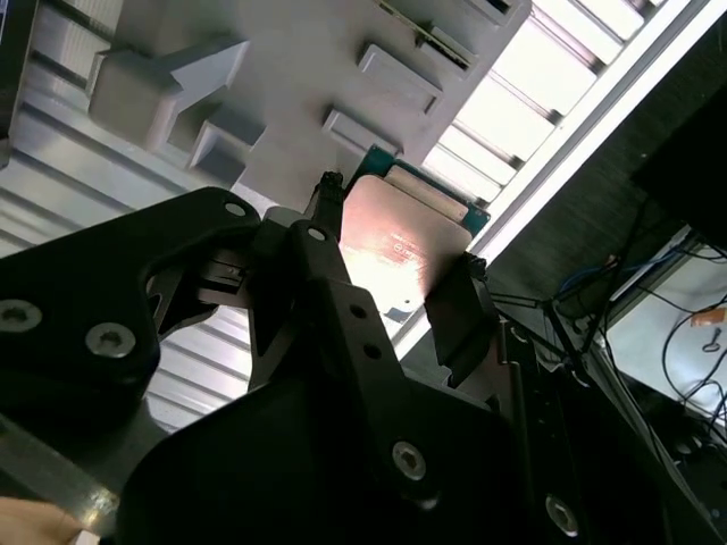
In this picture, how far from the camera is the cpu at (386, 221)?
Somewhere near 14 cm.
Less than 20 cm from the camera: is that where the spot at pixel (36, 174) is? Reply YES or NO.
NO
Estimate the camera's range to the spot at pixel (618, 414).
Looks like 10 cm.
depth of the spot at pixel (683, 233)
Close to 101 cm.
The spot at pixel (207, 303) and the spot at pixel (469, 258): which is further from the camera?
That's the spot at pixel (469, 258).
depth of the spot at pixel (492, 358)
About 11 cm from the camera.
